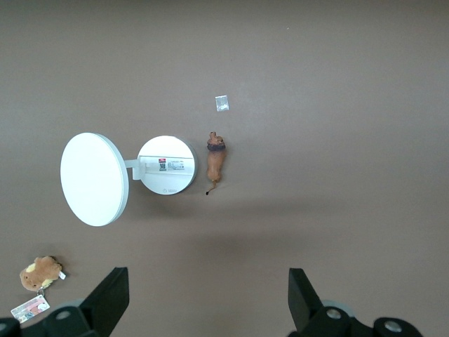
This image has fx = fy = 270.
Hand cam up/down from the gripper axis for the small pale scrap at (222,103) ... Up.
end effector to the small pale scrap at (222,103) axial ... 40.6cm.
